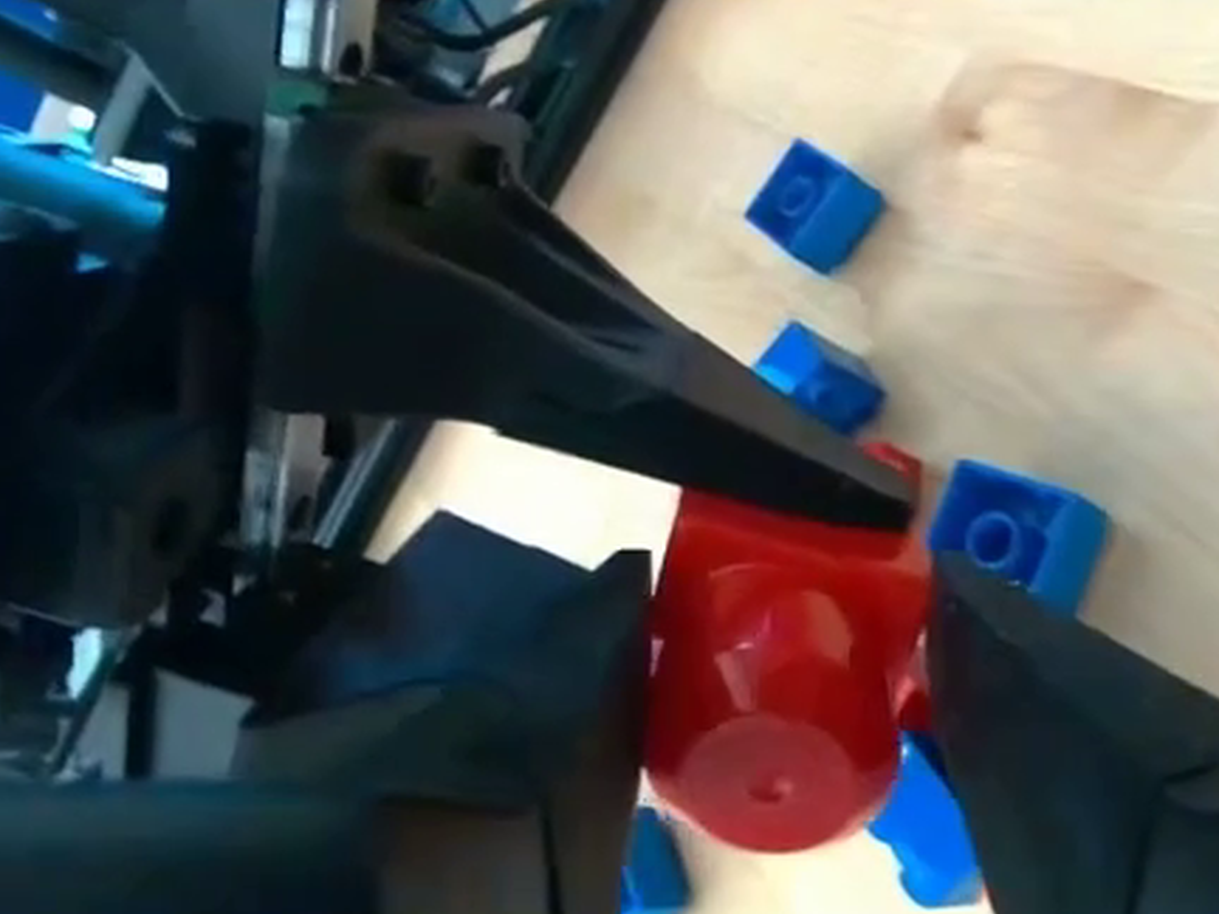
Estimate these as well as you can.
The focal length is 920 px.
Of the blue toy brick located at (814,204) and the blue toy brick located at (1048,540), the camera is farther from the blue toy brick located at (814,204).
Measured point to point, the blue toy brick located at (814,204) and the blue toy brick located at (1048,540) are 14 centimetres apart.
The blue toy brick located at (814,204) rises 2 centimetres from the work surface.
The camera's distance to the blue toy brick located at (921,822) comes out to 19 centimetres.
